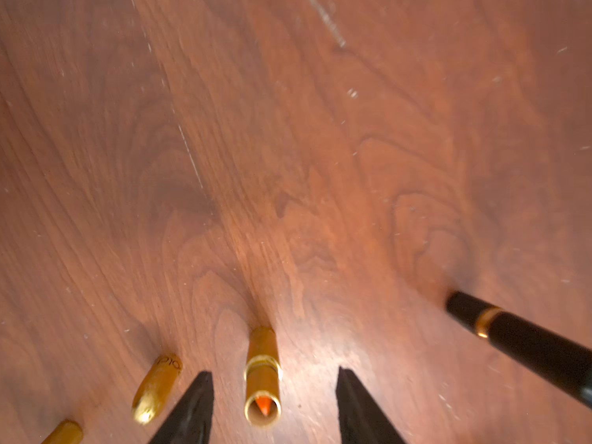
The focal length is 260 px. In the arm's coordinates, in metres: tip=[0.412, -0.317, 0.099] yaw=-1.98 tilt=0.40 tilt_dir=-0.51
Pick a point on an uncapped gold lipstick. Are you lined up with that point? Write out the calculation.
Uncapped gold lipstick: pixel (262, 379)
Where the gripper would land: (273, 301)
Error right in the image ≈ -0.006 m
Error up in the image ≈ -0.020 m
Image right, in the arm's axes = (cos(yaw), sin(yaw)) = (cos(-1.98), sin(-1.98)) = (-0.398, -0.917)
Image up, in the arm's axes = (-sin(yaw), cos(yaw)) = (0.917, -0.398)
Move = error right × image right + error up × image up = -0.006 × (-0.398, -0.917) + (-0.020) × (0.917, -0.398) = (-0.016, 0.013) m
New position = tip + move = (0.412, -0.317) + (-0.016, 0.013) = (0.396, -0.304) m
Distance to move = √((-0.016)² + 0.013²) = 0.021 m
Lined up (within 0.02 m)? 0.021 ≥ 0.02, so no
